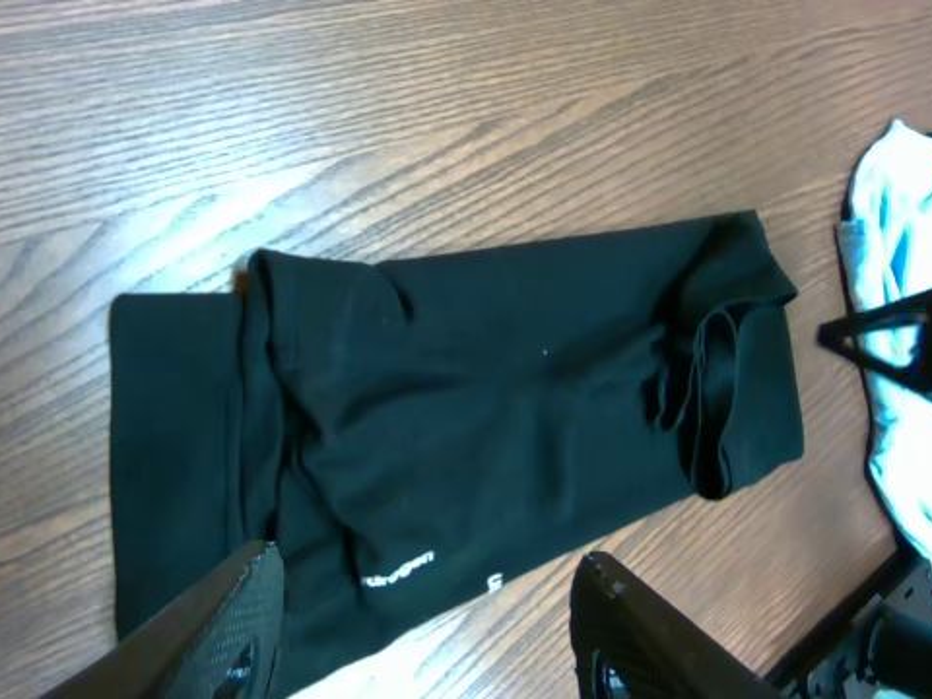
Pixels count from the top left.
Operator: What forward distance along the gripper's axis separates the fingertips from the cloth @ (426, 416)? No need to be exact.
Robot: About 23 centimetres.
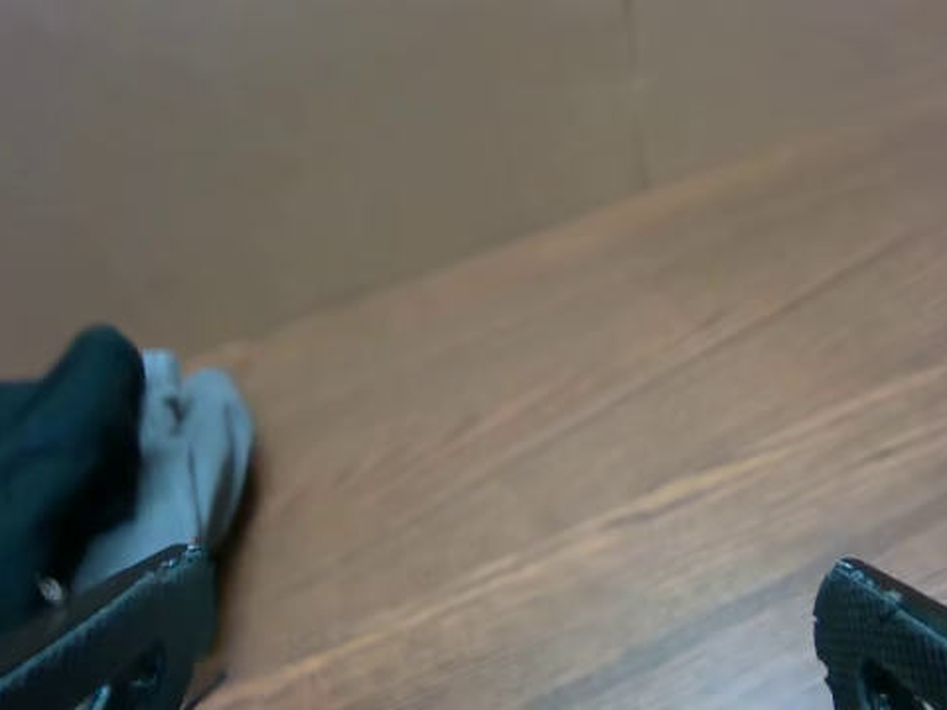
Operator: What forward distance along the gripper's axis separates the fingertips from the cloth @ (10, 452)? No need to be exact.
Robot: About 13 centimetres.
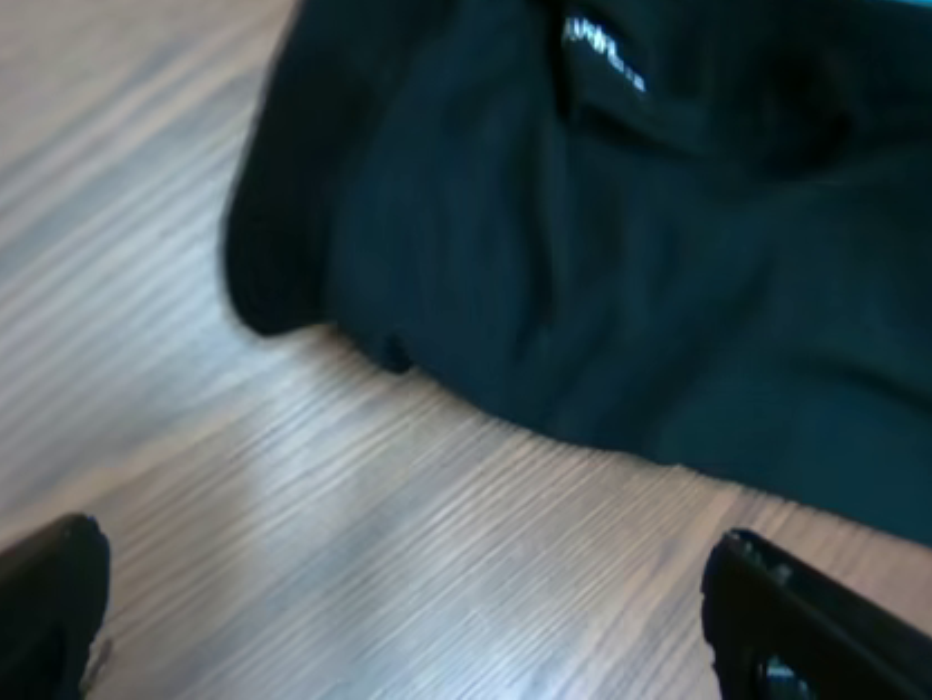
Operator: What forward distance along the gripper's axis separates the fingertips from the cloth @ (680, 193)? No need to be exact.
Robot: About 25 centimetres.
